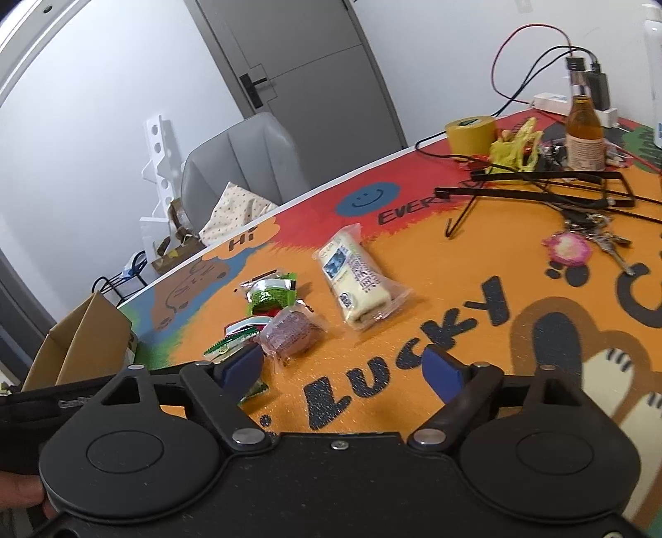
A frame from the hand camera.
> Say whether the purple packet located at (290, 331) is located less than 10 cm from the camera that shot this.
No.
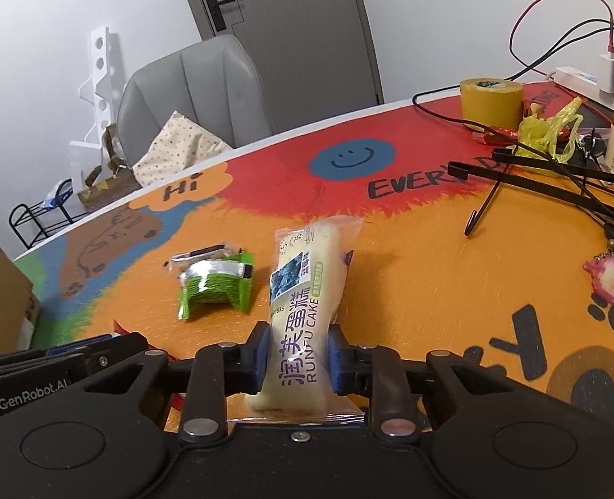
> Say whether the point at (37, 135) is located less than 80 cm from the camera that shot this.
No.
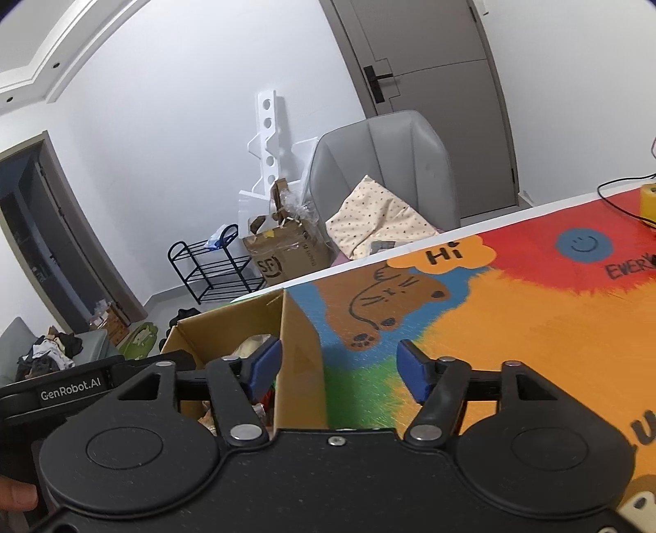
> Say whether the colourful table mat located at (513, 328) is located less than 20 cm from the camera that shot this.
No.
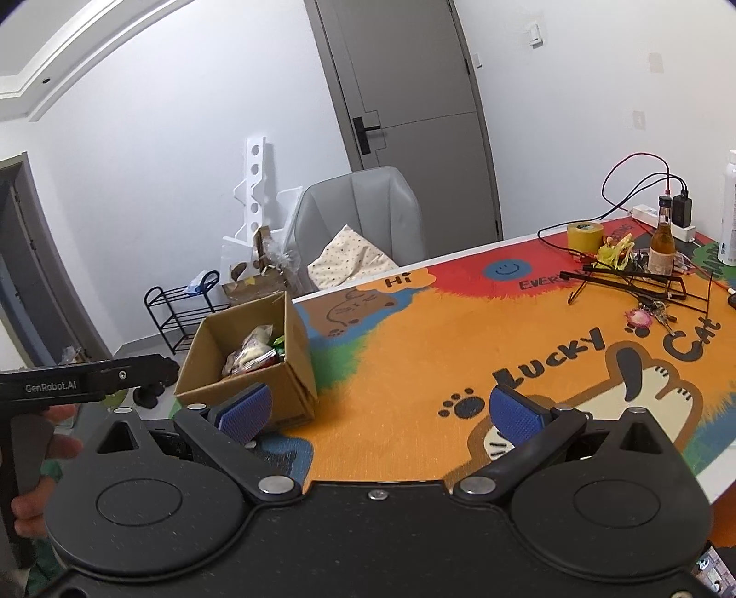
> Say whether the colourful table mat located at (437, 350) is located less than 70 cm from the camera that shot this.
Yes.
